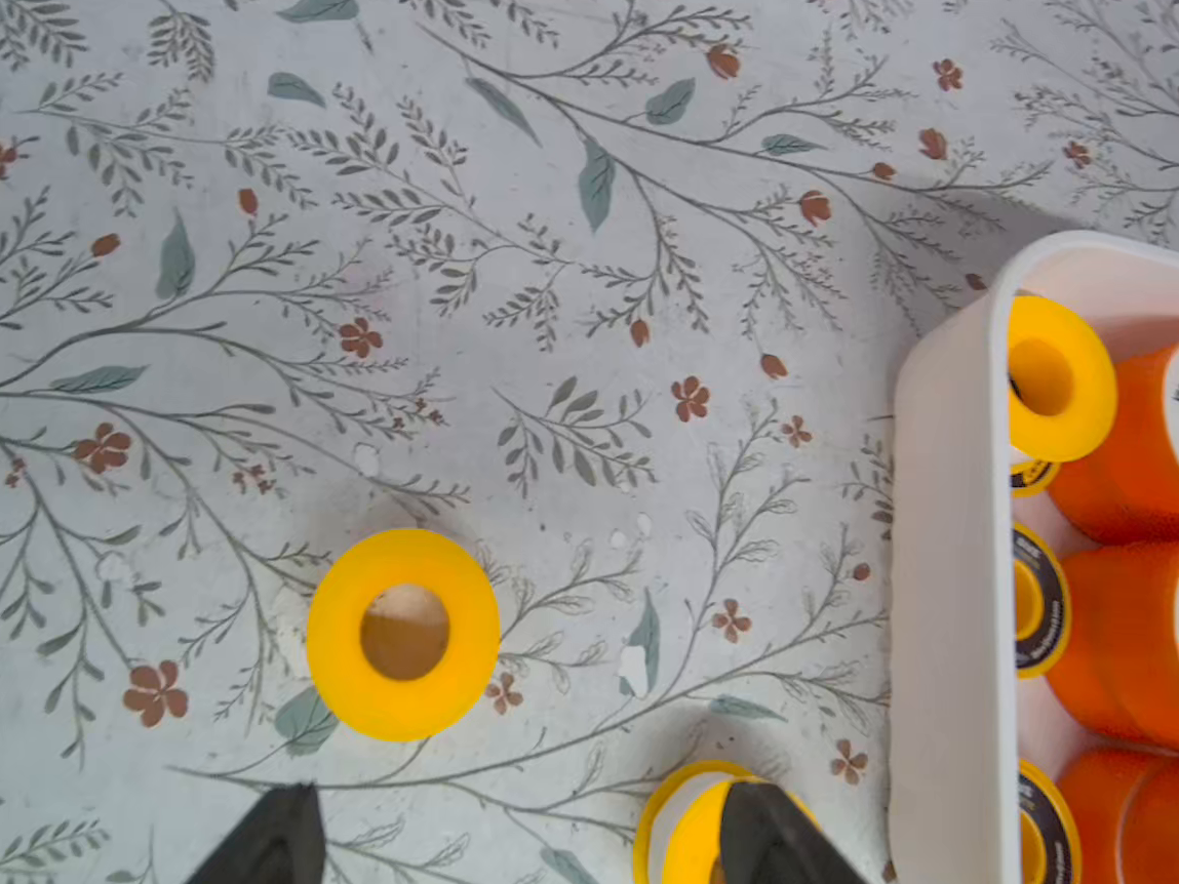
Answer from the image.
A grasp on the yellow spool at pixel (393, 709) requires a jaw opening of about 2.2 in.
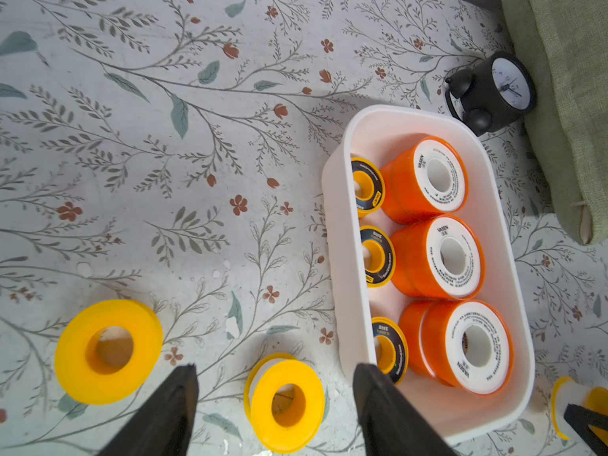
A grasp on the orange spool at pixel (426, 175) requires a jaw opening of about 3.0 in.
